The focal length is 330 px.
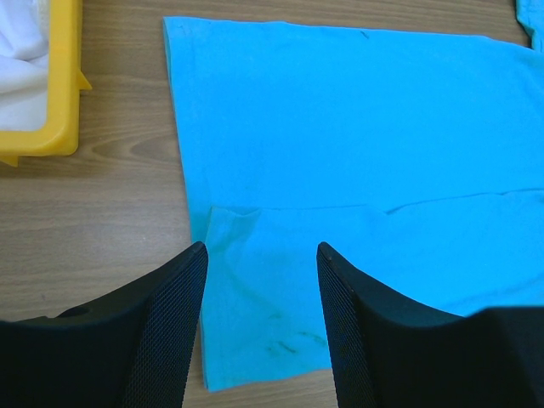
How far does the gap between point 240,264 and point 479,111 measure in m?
0.283

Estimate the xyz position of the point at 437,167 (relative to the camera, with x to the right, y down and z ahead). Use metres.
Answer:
(0.154, -0.038, 0.312)

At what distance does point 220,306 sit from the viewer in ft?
0.826

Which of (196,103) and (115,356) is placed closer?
(115,356)

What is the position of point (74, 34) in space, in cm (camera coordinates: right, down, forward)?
(-12.4, -10.7, 20.3)

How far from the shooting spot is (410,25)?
12.98 inches

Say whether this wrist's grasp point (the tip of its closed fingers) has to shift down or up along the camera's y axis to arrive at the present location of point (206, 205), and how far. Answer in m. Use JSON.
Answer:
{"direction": "up", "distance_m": 0.021}

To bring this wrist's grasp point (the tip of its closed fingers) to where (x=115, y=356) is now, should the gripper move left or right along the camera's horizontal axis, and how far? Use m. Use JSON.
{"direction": "left", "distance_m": 0.025}

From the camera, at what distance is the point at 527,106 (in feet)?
1.138

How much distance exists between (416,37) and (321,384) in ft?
1.096

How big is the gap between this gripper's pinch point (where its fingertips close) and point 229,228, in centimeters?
9.9

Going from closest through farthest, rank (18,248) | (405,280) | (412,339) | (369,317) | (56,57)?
(412,339) < (369,317) < (56,57) < (18,248) < (405,280)

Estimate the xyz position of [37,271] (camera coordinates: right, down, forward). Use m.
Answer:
(-0.168, 0.045, 0.234)

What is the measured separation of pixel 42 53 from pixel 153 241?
0.158 metres

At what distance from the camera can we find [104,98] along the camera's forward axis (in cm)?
25.8

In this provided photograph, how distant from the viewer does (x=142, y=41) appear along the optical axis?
270mm

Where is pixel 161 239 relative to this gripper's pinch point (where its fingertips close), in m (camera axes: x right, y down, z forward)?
(-0.079, 0.005, 0.105)

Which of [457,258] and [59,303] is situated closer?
[59,303]

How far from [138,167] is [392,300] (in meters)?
0.227

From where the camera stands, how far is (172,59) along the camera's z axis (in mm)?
270

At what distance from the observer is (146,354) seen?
0.079 m

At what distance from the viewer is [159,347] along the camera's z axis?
88mm

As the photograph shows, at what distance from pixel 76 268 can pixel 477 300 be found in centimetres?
33.8

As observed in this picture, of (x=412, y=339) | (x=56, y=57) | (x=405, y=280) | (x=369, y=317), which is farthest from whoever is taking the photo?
(x=405, y=280)

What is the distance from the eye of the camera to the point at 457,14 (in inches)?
13.57

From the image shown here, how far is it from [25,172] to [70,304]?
0.101m

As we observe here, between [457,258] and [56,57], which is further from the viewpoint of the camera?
[457,258]
